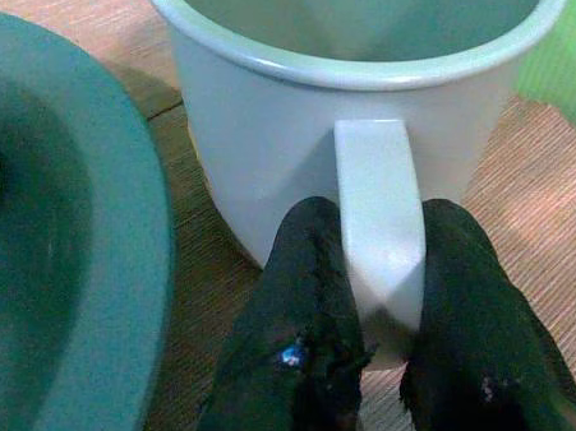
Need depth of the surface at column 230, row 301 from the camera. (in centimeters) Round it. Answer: 14 cm.
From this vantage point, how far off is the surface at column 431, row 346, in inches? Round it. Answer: 3 in.
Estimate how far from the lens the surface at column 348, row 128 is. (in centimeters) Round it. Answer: 9 cm.
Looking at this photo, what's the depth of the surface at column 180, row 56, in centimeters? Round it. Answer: 10 cm.
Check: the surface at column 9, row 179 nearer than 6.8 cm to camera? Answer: No.
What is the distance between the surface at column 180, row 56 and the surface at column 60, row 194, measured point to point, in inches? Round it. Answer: 3 in.
